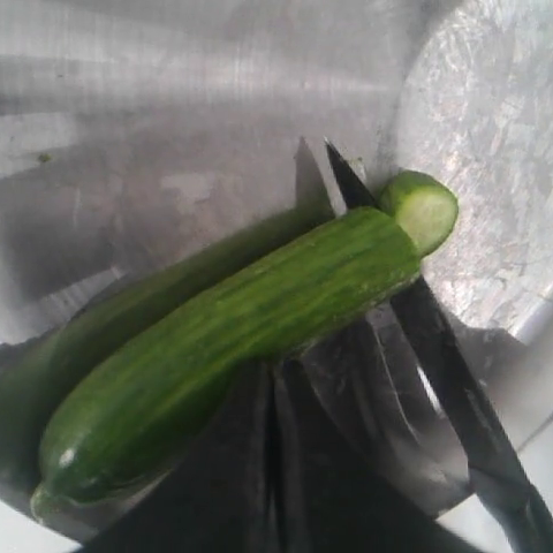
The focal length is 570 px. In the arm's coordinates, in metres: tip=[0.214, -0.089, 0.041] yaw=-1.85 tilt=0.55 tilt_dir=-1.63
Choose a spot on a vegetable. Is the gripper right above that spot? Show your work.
Vegetable: pixel (241, 340)
Spot straight below the gripper: (215, 355)
Error right in the image ≈ -0.008 m (measured parallel to the ground, though from here the point appears right of the landing spot)
Error up in the image ≈ 0.016 m
Image right, in the arm's axes = (cos(yaw), sin(yaw)) = (cos(-1.85), sin(-1.85)) = (-0.276, -0.961)
Image up, in the arm's axes = (-sin(yaw), cos(yaw)) = (0.961, -0.276)
Move = error right × image right + error up × image up = -0.008 × (-0.276, -0.961) + 0.016 × (0.961, -0.276) = (0.018, 0.003) m
Goal = tip + move = (0.214, -0.089) + (0.018, 0.003) = (0.232, -0.086) m
Distance to move = √(0.018² + 0.003²) = 0.018 m
Lined up (within 0.02 m)? 0.018 < 0.02, so yes
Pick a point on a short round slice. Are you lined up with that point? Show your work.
Short round slice: pixel (421, 207)
Spot straight below the gripper: (215, 355)
Error right in the image ≈ 0.052 m
Error up in the image ≈ 0.036 m
Image right, in the arm's axes = (cos(yaw), sin(yaw)) = (cos(-1.85), sin(-1.85)) = (-0.276, -0.961)
Image up, in the arm's axes = (-sin(yaw), cos(yaw)) = (0.961, -0.276)
Move = error right × image right + error up × image up = 0.052 × (-0.276, -0.961) + 0.036 × (0.961, -0.276) = (0.020, -0.060) m
Goal = tip + move = (0.214, -0.089) + (0.020, -0.060) = (0.234, -0.149) m
Distance to move = √(0.020² + (-0.060)²) = 0.063 m
Lined up (within 0.02 m)? 0.063 ≥ 0.02, so no
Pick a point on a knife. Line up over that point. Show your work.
Knife: pixel (438, 345)
Spot straight below the gripper: (215, 355)
Error right in the image ≈ 0.057 m
Error up in the image ≈ -0.001 m
Image right, in the arm's axes = (cos(yaw), sin(yaw)) = (cos(-1.85), sin(-1.85)) = (-0.276, -0.961)
Image up, in the arm's axes = (-sin(yaw), cos(yaw)) = (0.961, -0.276)
Move = error right × image right + error up × image up = 0.057 × (-0.276, -0.961) + (-0.001) × (0.961, -0.276) = (-0.017, -0.055) m
Goal = tip + move = (0.214, -0.089) + (-0.017, -0.055) = (0.197, -0.144) m
Distance to move = √((-0.017)² + (-0.055)²) = 0.058 m
Lined up before the move (within 0.02 m)? 0.058 ≥ 0.02, so no
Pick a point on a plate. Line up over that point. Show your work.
Plate: pixel (519, 138)
Spot straight below the gripper: (215, 355)
Error right in the image ≈ 0.104 m
Error up in the image ≈ 0.051 m
Image right, in the arm's axes = (cos(yaw), sin(yaw)) = (cos(-1.85), sin(-1.85)) = (-0.276, -0.961)
Image up, in the arm's axes = (-sin(yaw), cos(yaw)) = (0.961, -0.276)
Move = error right × image right + error up × image up = 0.104 × (-0.276, -0.961) + 0.051 × (0.961, -0.276) = (0.020, -0.114) m
Goal = tip + move = (0.214, -0.089) + (0.020, -0.114) = (0.234, -0.203) m
Distance to move = √(0.020² + (-0.114)²) = 0.116 m
Lined up before the move (within 0.02 m)? 0.116 ≥ 0.02, so no
